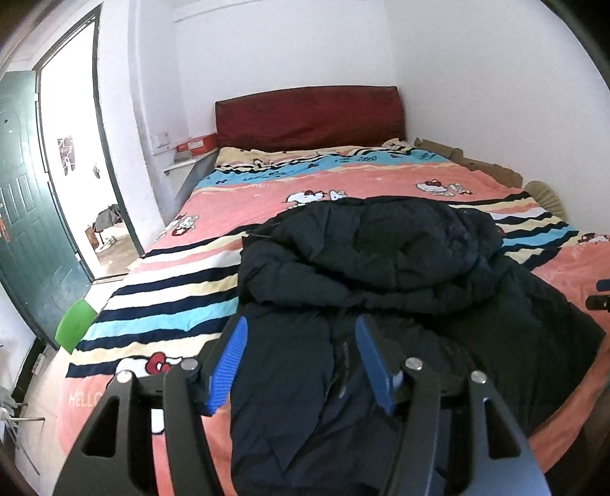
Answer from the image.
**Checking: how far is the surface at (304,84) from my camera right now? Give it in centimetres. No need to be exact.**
Approx. 144 centimetres.

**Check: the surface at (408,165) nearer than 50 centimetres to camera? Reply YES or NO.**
NO.

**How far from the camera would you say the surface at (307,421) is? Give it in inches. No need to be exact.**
Approx. 7 inches.

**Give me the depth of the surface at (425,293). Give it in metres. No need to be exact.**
Approx. 0.25 metres.

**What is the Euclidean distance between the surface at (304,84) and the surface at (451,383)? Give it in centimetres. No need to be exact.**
Approx. 195 centimetres.

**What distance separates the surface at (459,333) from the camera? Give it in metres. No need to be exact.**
Approx. 0.22 metres.

